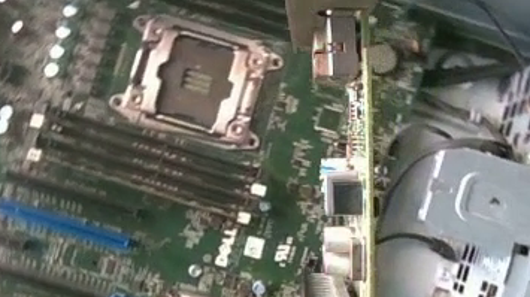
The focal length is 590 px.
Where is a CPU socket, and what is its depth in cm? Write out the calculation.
Pixel: (197, 73)
Edge pixels: (134, 63), (255, 98)
Apparent span = sqrt((255 - 134)^2 + (98 - 63)^2) = 126 px
Actual span: about 8.3 cm
Distance = focal length * actual span / apparent span = 590 * 8.3 / 126 = 38.9 cm
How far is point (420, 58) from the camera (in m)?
0.398
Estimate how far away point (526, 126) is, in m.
0.358
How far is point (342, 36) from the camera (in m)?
0.138
